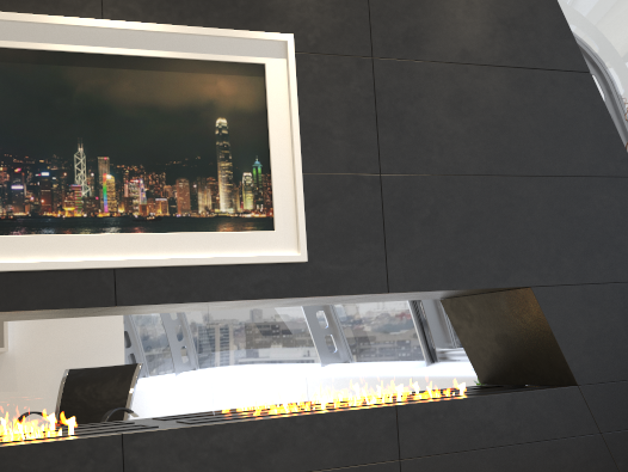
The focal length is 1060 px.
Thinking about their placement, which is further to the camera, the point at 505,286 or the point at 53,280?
the point at 505,286

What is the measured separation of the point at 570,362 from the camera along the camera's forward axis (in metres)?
4.08

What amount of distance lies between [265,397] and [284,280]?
17.5 inches

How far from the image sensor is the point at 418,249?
153 inches

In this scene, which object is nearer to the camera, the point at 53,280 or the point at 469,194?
the point at 53,280

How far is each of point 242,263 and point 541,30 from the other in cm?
160

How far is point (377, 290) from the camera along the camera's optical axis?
3.80m

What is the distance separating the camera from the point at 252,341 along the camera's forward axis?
400cm

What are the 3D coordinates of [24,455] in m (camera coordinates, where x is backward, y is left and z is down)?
(-3.30, 0.87, 0.66)

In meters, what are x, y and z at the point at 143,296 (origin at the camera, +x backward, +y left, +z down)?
(-3.49, 0.54, 0.20)

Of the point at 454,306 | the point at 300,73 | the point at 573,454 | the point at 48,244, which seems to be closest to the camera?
the point at 48,244

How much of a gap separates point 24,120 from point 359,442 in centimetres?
154

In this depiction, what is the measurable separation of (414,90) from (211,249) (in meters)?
1.00

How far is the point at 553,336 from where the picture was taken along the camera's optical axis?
13.4 feet

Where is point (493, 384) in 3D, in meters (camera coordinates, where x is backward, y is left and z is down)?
(-4.37, -0.75, 0.62)

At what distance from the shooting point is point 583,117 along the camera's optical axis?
4.24 metres

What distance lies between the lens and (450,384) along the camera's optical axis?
161 inches

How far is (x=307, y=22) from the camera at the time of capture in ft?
12.5

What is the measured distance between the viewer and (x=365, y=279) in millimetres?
3791

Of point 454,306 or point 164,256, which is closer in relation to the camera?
point 164,256

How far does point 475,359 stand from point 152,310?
1355 millimetres

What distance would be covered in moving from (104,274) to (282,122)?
80cm

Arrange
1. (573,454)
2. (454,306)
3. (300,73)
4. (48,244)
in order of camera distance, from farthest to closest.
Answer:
(454,306) → (573,454) → (300,73) → (48,244)
